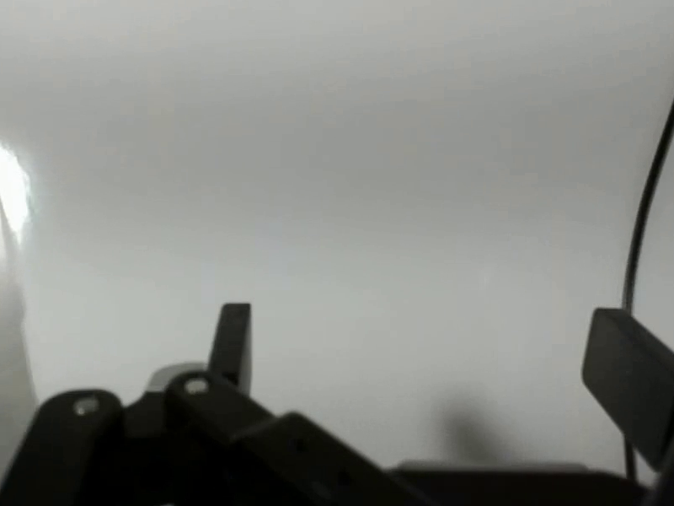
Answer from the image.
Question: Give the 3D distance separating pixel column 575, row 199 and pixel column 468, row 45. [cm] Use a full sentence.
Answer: The segment joining pixel column 575, row 199 and pixel column 468, row 45 has a length of 9.4 centimetres.

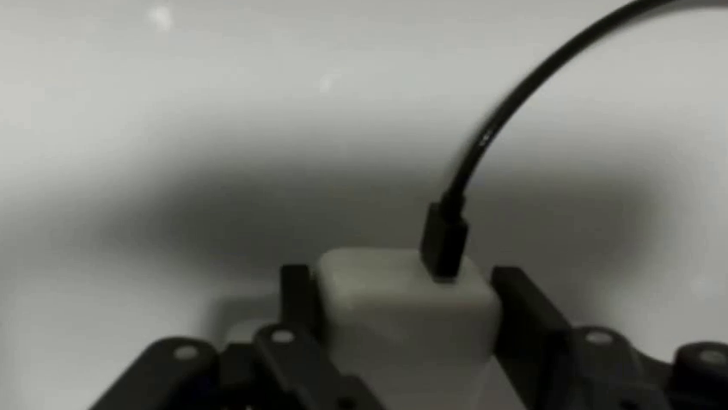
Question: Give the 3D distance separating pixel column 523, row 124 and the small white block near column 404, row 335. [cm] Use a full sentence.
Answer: The segment joining pixel column 523, row 124 and the small white block near column 404, row 335 has a length of 7.2 centimetres.

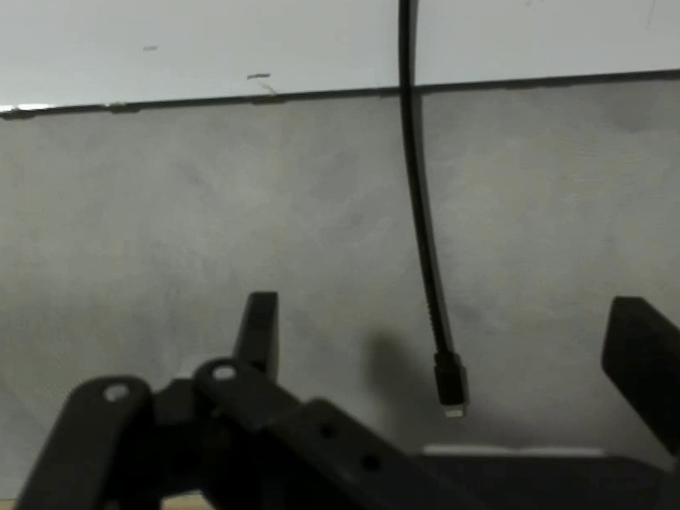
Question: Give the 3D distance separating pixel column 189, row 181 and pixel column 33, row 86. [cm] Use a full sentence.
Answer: The segment joining pixel column 189, row 181 and pixel column 33, row 86 has a length of 5.9 centimetres.

